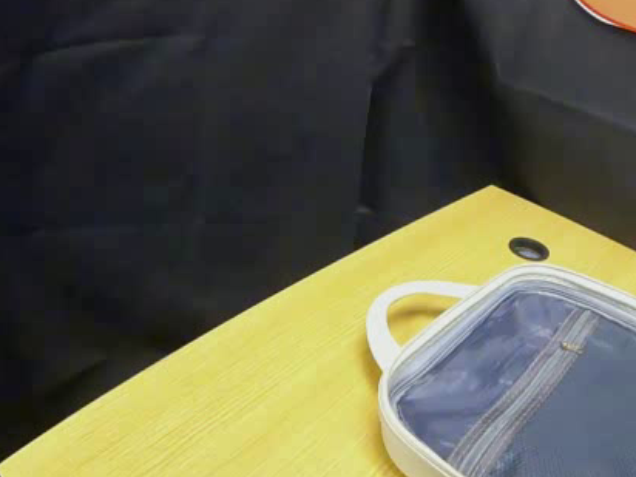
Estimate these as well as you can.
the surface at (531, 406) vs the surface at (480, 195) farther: surface at (480, 195)
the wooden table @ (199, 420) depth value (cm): 33.5
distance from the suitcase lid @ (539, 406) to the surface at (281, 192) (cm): 59.3
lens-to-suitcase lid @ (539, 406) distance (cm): 29.2
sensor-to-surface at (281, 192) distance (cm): 80.3
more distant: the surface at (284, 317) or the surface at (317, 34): surface at (317, 34)
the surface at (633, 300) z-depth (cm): 36.8
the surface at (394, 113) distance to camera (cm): 75.8
